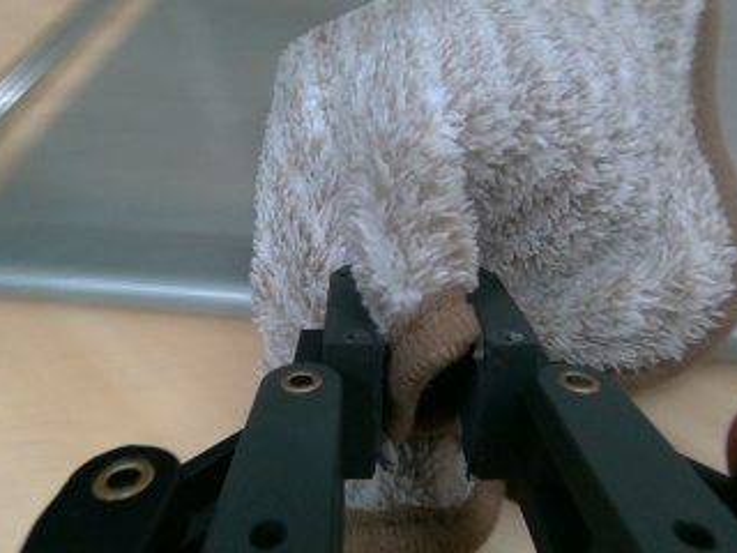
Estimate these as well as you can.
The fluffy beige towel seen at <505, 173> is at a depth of 9.8 centimetres.
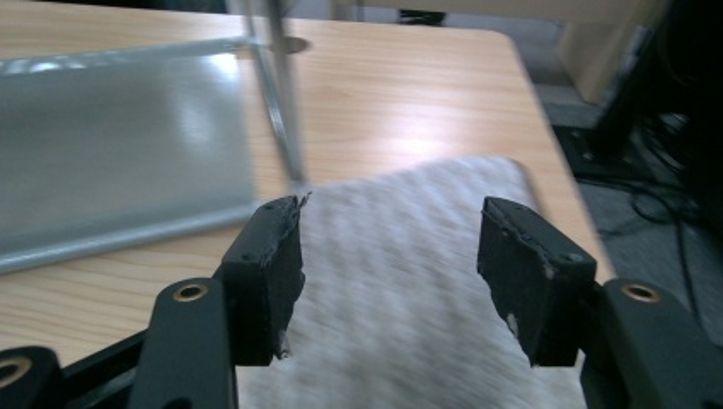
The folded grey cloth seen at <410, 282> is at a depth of 18.3 centimetres.
